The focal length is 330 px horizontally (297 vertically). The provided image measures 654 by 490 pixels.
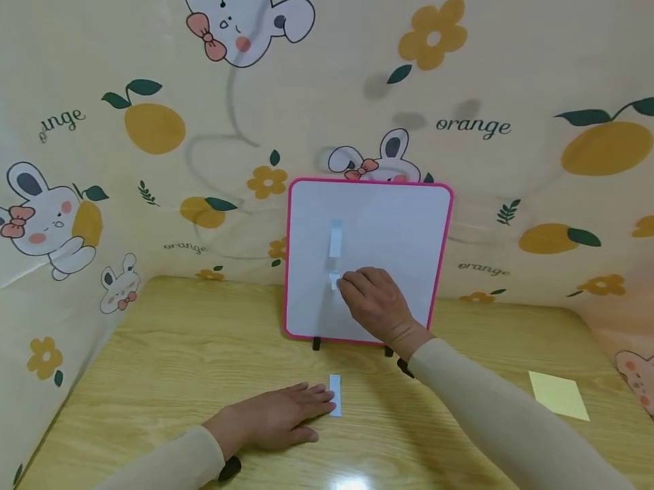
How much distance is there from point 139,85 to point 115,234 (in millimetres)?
345

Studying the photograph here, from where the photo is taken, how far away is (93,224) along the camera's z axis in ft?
1.76

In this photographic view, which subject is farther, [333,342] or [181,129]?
[333,342]

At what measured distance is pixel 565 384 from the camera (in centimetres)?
62.1

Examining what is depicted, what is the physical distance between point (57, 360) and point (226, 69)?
0.57 metres

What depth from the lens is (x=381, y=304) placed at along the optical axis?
48.4cm

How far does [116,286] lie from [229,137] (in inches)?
17.73

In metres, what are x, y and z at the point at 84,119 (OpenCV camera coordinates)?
(-0.356, -0.205, 0.448)

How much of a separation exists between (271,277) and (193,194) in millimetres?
300

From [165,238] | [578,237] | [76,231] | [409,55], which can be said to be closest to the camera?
[409,55]

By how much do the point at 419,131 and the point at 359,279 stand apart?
255 millimetres

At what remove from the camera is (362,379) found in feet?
1.99

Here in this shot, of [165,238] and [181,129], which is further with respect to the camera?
[165,238]

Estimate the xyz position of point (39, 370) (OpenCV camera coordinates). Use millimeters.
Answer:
(-444, 216, 466)

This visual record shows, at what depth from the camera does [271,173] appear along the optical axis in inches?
21.29

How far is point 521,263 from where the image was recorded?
0.67 meters

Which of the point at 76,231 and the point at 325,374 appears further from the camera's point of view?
the point at 325,374

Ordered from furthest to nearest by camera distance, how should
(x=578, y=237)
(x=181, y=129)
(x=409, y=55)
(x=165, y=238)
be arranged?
1. (x=165, y=238)
2. (x=578, y=237)
3. (x=181, y=129)
4. (x=409, y=55)

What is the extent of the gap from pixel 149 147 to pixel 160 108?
0.238 feet

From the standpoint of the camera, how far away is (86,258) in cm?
54.0

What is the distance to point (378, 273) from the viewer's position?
0.50m

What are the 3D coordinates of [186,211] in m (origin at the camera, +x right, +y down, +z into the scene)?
(-0.265, -0.069, 0.592)

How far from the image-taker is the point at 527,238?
61.2 centimetres
